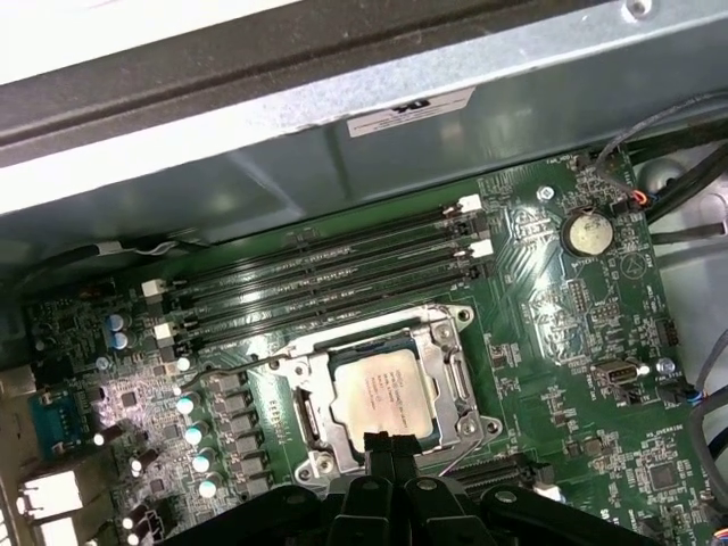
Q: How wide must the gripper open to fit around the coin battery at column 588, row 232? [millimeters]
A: 23mm.
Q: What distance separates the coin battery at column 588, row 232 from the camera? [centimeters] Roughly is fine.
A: 21cm.
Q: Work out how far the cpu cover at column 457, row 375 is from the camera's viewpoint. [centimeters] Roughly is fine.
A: 21cm.
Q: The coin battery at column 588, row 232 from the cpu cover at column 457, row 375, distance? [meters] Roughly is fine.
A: 0.09m.
